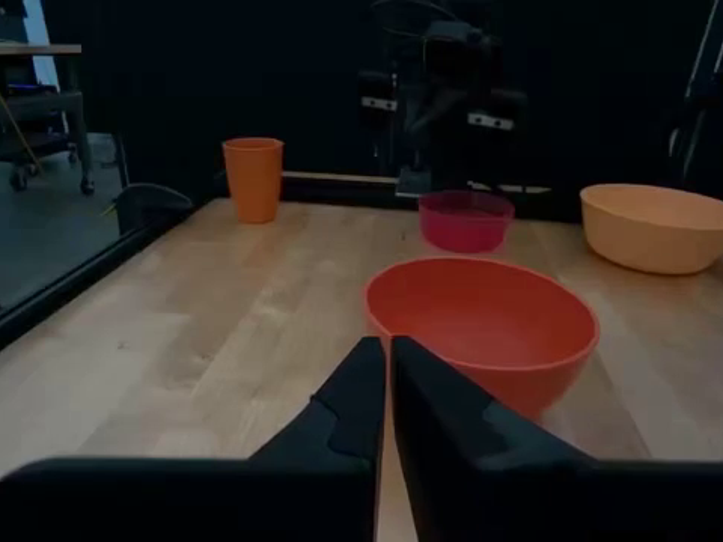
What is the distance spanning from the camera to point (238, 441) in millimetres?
307

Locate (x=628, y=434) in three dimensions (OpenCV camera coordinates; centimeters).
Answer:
(17.8, 10.9, 33.0)

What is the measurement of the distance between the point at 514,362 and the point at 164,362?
271 mm

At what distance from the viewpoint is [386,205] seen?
75.7 centimetres

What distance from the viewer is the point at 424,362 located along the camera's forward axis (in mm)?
89

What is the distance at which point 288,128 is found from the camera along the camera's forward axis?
106.6cm

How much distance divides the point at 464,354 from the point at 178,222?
465mm

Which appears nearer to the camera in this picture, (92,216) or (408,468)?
(408,468)

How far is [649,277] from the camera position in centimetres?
55.9

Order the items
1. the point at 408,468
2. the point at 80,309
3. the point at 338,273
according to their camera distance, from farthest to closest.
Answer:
1. the point at 338,273
2. the point at 80,309
3. the point at 408,468

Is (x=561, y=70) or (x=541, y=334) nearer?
(x=541, y=334)

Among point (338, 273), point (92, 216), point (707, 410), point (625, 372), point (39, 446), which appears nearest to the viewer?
point (39, 446)

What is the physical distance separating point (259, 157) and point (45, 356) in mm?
355

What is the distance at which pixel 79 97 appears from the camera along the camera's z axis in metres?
3.425

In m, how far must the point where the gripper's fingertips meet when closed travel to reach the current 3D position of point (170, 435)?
0.252

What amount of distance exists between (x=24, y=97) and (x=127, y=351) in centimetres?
358.7

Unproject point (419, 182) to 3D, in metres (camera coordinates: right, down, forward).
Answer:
(0.093, -0.143, 0.802)

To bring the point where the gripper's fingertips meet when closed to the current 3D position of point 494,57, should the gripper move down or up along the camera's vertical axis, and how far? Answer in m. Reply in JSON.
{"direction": "up", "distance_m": 0.254}

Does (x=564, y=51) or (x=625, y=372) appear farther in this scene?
(x=564, y=51)

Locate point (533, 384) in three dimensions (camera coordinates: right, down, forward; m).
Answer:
(0.100, 0.067, 0.289)

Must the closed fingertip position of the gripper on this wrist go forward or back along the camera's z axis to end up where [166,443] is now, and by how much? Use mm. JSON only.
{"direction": "forward", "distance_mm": 193}

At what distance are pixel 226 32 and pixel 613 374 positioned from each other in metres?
0.965

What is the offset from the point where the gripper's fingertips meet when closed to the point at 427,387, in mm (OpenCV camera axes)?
(6, -2, -32)

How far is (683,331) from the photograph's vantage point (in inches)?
17.88

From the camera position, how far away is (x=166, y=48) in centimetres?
103.0

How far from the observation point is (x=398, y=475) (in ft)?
0.950
